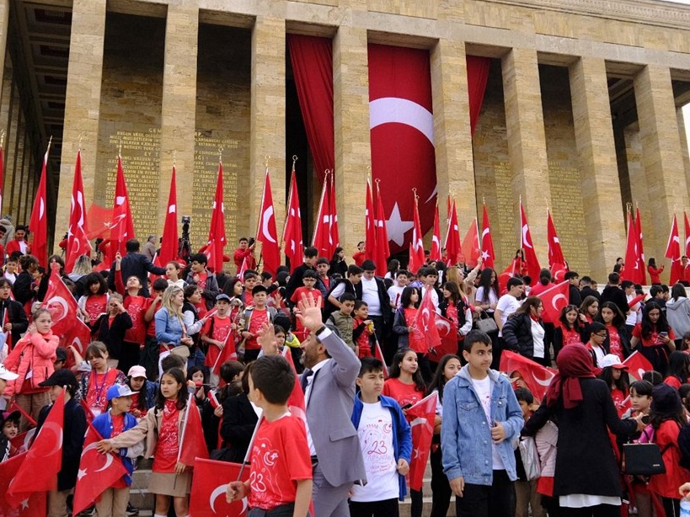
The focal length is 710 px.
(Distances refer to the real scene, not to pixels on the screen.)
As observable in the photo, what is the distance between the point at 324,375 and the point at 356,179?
16553 mm

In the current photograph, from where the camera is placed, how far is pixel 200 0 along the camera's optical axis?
21120 mm

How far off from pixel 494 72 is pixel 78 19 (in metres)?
15.2

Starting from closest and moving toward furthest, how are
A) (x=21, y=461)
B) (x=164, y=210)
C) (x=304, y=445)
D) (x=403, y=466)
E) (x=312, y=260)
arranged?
(x=304, y=445) → (x=403, y=466) → (x=21, y=461) → (x=312, y=260) → (x=164, y=210)

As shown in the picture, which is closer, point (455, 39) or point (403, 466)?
point (403, 466)

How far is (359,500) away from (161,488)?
6.42ft

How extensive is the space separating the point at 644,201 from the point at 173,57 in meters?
17.3

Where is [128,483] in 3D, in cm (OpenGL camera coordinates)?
(-184, -191, -607)

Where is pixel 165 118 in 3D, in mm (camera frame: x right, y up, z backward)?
(-5075, 3967, -20174)

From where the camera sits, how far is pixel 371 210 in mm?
16071

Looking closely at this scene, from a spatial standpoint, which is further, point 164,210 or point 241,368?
point 164,210

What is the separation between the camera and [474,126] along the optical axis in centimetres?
2401

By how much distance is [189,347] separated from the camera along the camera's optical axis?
871 centimetres

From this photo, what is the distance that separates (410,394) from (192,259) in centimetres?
693

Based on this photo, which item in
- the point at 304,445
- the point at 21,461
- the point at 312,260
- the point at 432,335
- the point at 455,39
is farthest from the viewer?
the point at 455,39

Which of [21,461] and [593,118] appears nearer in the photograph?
[21,461]

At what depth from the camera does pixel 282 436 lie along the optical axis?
364 centimetres

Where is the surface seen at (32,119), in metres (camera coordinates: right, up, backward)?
(-12.83, 5.69, -29.29)

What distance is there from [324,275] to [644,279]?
963 cm

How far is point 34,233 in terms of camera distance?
13415 mm

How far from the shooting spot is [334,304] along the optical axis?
9.69m

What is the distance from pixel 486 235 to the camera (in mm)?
16257

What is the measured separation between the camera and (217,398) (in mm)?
6486
